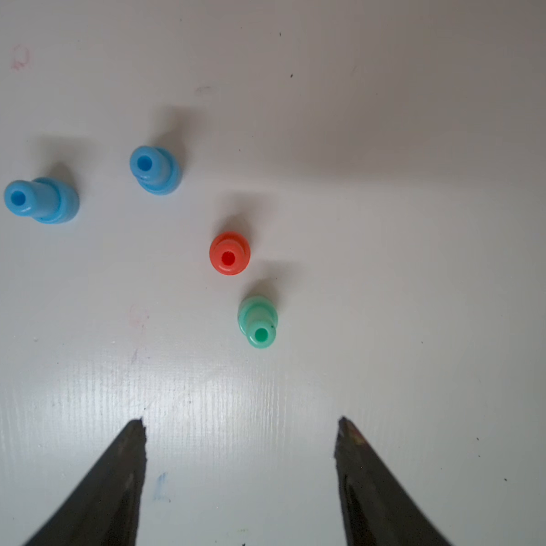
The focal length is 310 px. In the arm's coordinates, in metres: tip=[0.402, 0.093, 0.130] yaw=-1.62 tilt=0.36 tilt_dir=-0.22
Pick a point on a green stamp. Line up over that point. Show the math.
Green stamp: at (257, 325)
Spot straight below the gripper: (231, 325)
Offset right in the picture ~ 0.013 m
Offset up in the picture ~ 0.012 m
Picture right, in the arm's axes = (cos(yaw), sin(yaw)) = (cos(-1.62), sin(-1.62)) = (-0.049, -0.999)
Picture up, in the arm's axes = (-sin(yaw), cos(yaw)) = (0.999, -0.049)
Move = offset right * picture right + offset up * picture up = 0.013 * (-0.049, -0.999) + 0.012 * (0.999, -0.049) = (0.011, -0.014) m
Goal = tip + move = (0.402, 0.093) + (0.011, -0.014) = (0.413, 0.079) m
Distance to move = sqrt(0.011**2 + (-0.014)**2) = 0.018 m
Lined up before the move (within 0.02 m)? 0.018 < 0.02, so yes
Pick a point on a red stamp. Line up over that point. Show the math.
Red stamp: at (230, 255)
Spot straight below the gripper: (231, 325)
Offset right in the picture ~ -0.002 m
Offset up in the picture ~ 0.049 m
Picture right, in the arm's axes = (cos(yaw), sin(yaw)) = (cos(-1.62), sin(-1.62)) = (-0.049, -0.999)
Picture up, in the arm's axes = (-sin(yaw), cos(yaw)) = (0.999, -0.049)
Move = offset right * picture right + offset up * picture up = -0.002 * (-0.049, -0.999) + 0.049 * (0.999, -0.049) = (0.049, 0.000) m
Goal = tip + move = (0.402, 0.093) + (0.049, 0.000) = (0.451, 0.093) m
Distance to move = sqrt(0.049**2 + 0.000**2) = 0.049 m
Lined up before the move (within 0.02 m)? 0.049 >= 0.02, so no
